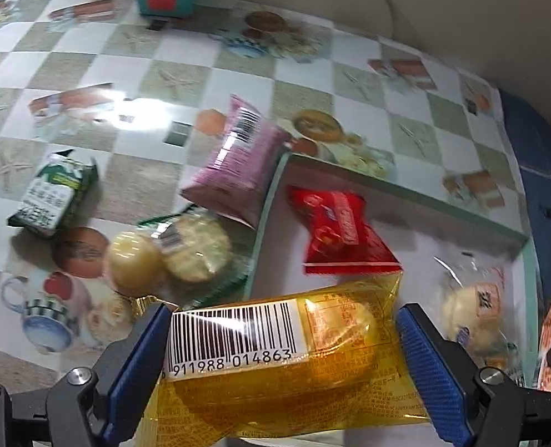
Query: Distance from camera to the green pack at (53, 197): does it exceed 0.35 m?
Result: No.
Query: Quick one: depth of the red pack at (341, 233)? In metres, please.
Result: 0.232
Query: depth from camera for the barcode at (235, 333)
In metres, please.
Result: 0.105
Query: What depth does the camera see the pink pack at (239, 169) at? In metres, please.
Result: 0.243
Query: Compare the depth of the green-rimmed tray at (400, 191) and the spot at (70, 206); which is closer to the camera?
Result: spot at (70, 206)
Query: Please report the distance between the lens and the spot at (253, 431). In metres, please.
Result: 0.105
Query: need distance the green-rimmed tray at (400, 191) to the red pack at (341, 233)
In metres, please.
Result: 0.089
